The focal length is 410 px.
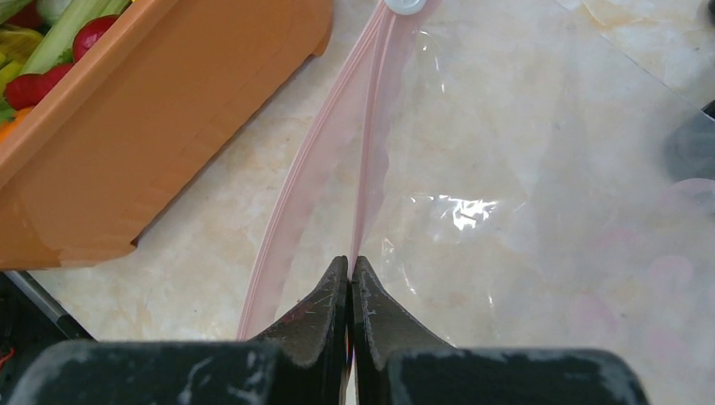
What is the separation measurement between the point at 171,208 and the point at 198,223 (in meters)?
0.033

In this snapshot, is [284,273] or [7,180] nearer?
[7,180]

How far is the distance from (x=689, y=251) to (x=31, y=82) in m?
0.501

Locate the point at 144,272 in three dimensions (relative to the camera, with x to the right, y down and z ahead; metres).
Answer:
(-0.191, 0.063, 0.364)

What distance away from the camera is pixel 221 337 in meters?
0.334

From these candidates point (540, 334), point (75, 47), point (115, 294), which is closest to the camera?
point (540, 334)

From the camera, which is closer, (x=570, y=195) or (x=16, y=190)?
(x=16, y=190)

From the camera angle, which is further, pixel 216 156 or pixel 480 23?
pixel 216 156

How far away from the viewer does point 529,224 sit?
29.5 centimetres

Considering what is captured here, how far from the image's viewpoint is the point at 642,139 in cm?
28.8

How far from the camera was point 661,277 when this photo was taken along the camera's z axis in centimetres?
26.8

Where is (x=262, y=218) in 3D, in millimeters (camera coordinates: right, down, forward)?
(-81, 14, 346)

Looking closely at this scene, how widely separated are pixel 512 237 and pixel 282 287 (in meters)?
0.183

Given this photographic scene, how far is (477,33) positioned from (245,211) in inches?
9.67

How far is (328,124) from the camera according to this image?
34.9 cm

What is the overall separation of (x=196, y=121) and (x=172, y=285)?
151 mm

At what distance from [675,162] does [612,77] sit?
0.077 m

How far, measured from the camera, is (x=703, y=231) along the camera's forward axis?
267 mm

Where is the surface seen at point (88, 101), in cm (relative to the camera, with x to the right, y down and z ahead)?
(-14.4, -5.4, 21.8)

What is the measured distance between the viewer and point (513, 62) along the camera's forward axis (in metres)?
0.322

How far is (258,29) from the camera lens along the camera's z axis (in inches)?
10.78

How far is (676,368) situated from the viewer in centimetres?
25.6

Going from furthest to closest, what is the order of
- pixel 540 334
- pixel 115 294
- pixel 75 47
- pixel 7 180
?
pixel 115 294 → pixel 75 47 → pixel 540 334 → pixel 7 180
